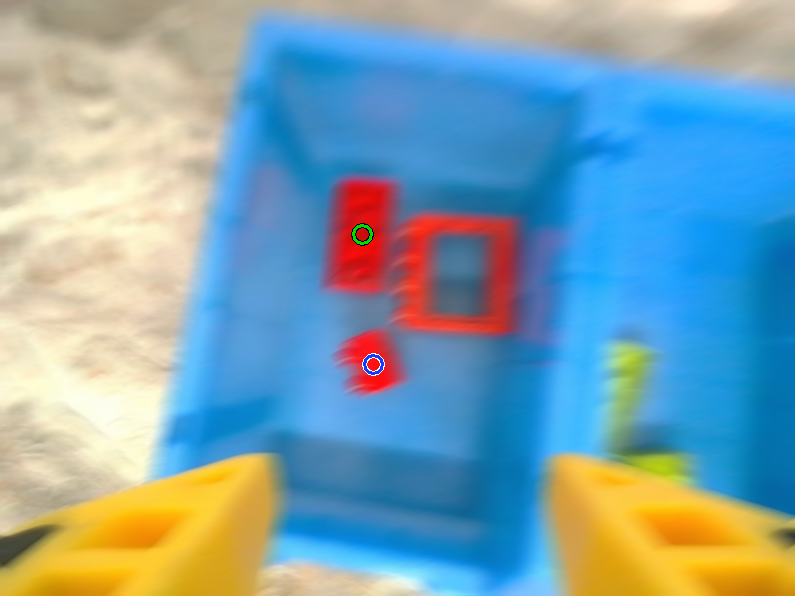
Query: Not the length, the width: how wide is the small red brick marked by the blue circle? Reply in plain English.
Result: 2.2 cm wide.
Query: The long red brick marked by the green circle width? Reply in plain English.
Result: I'd estimate 3.3 cm.
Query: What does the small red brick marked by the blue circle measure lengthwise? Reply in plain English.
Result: Maybe 3.2 cm.
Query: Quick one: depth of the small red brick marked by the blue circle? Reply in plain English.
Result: 25.9 cm from the camera.
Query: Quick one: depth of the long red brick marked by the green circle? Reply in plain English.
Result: That's 27.7 cm.
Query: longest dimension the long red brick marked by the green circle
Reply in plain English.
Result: Probably 6.5 cm.
